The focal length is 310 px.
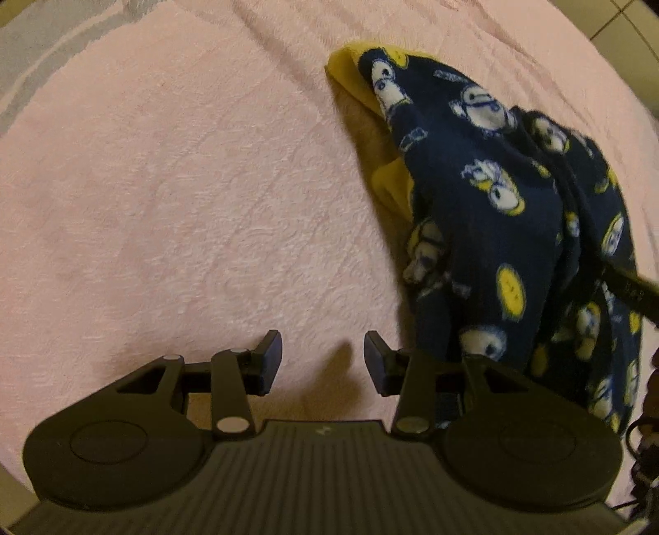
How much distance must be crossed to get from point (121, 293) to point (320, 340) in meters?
0.118

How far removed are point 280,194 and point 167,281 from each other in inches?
3.29

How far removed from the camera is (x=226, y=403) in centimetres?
6.7

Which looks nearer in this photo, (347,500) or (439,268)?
(347,500)

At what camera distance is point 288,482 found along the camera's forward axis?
4.3cm

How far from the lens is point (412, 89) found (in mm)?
179

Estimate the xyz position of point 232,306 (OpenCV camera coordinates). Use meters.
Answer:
(-0.050, 0.022, 0.158)

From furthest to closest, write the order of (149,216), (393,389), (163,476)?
(149,216)
(393,389)
(163,476)

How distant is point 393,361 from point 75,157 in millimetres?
235

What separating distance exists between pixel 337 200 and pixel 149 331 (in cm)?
13.6

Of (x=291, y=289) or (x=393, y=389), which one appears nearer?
(x=393, y=389)

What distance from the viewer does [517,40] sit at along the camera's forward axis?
0.289 m

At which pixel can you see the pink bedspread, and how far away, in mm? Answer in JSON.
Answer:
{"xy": [165, 185], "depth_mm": 162}

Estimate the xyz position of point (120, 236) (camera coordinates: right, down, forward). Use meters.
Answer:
(-0.120, -0.017, 0.149)

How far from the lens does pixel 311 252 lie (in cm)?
17.6

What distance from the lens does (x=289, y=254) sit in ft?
0.565

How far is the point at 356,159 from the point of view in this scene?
0.194 meters

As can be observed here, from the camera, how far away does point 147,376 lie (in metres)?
0.079
